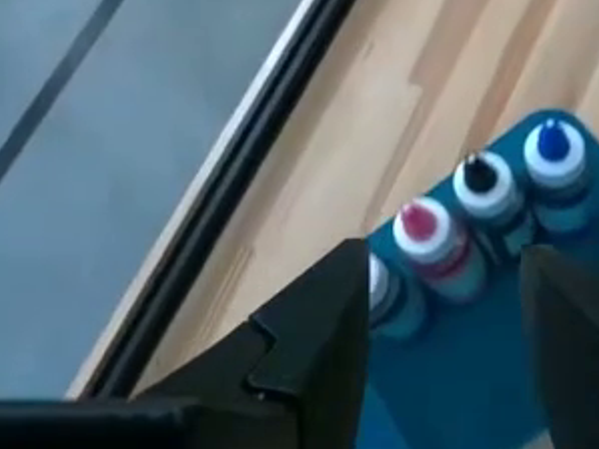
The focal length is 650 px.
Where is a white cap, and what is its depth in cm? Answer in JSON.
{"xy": [425, 249], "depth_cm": 30.7}
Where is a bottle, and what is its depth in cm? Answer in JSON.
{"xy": [483, 183], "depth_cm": 30.9}
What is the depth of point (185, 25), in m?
1.80
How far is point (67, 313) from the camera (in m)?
1.52
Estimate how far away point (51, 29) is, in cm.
195.1
